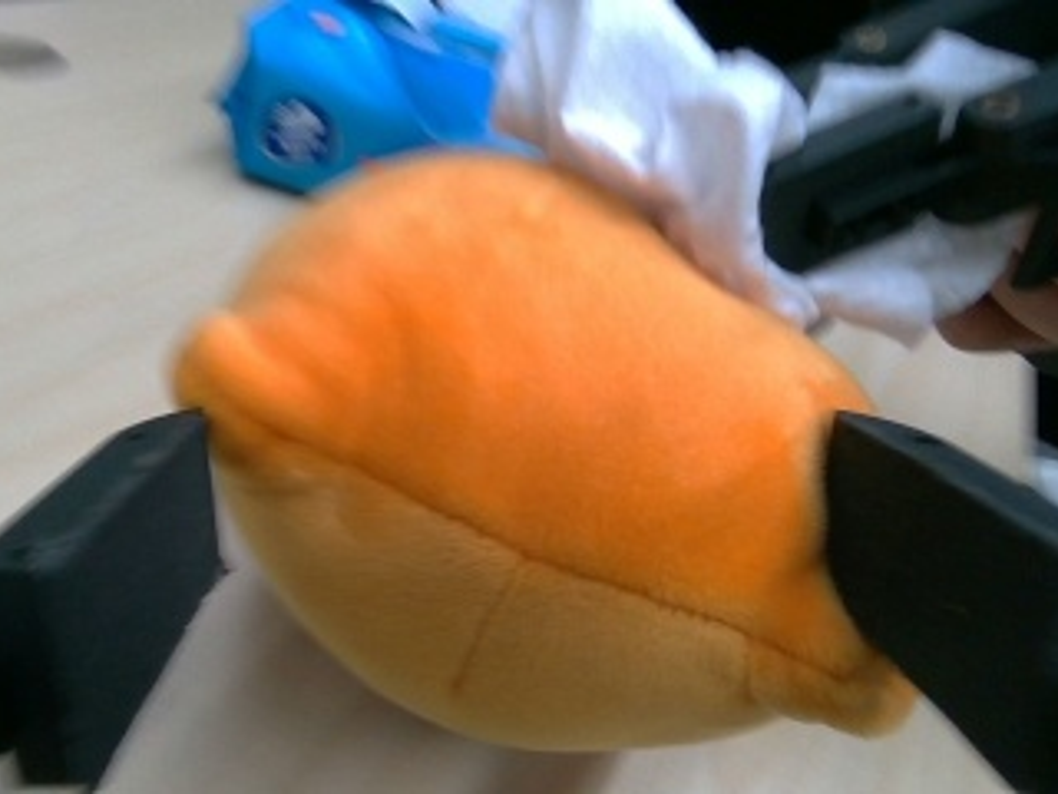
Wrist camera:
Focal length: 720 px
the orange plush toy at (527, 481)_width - 103 millimetres
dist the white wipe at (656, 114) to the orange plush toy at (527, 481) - 59 millimetres
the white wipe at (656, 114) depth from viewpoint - 105 millimetres
